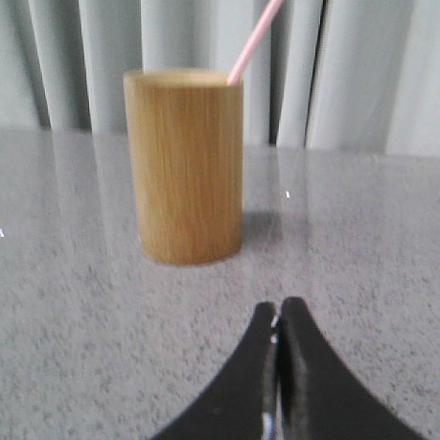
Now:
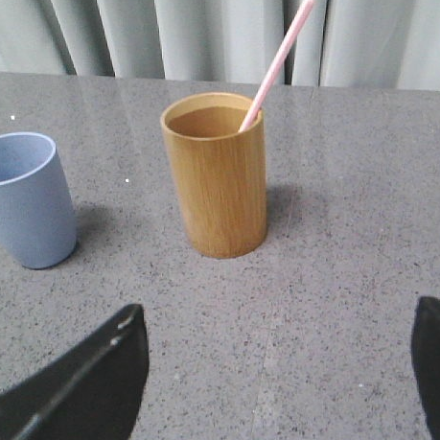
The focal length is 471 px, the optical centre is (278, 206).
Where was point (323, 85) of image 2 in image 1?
[309, 147]
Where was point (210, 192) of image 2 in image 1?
[174, 162]
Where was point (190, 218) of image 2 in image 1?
[147, 207]
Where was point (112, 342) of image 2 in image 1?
on the gripper
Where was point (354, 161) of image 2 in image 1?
[343, 198]
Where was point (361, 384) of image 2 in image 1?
hidden
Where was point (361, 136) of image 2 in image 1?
[350, 181]
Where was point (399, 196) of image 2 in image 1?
[396, 225]
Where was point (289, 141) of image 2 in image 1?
[271, 181]
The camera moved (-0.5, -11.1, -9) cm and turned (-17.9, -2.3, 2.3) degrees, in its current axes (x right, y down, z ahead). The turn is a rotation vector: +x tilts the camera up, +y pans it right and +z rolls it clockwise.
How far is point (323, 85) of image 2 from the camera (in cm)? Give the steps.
Same point in image 1: (309, 147)
Lens distortion: small
Without the rotation = (309, 147) rotated by (17.9, 2.3, -2.3) degrees = (326, -16)
Parallax in y = -16 - 85 = -101 px
Pixels from centre = -16 - 206 = -222 px
Depth = (focal length × move down - pixels from centre × move ahead) / parallax = (471 × (-11.1) - (-222) × (-9)) / (-101) = (-5228.1 - 1998) / (-101) = -7226.1 / (-101) = 71.5 cm
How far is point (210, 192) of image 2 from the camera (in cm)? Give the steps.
Same point in image 1: (174, 162)
Lens distortion: small
Without the rotation = (174, 162) rotated by (17.9, 2.3, -2.3) degrees = (181, 9)
Parallax in y = 9 - 192 = -183 px
Pixels from centre = 9 - 206 = -197 px
Depth = (focal length × move down - pixels from centre × move ahead) / parallax = (471 × (-11.1) - (-197) × (-9)) / (-183) = (-5228.1 - 1773) / (-183) = -7001.1 / (-183) = 38.3 cm
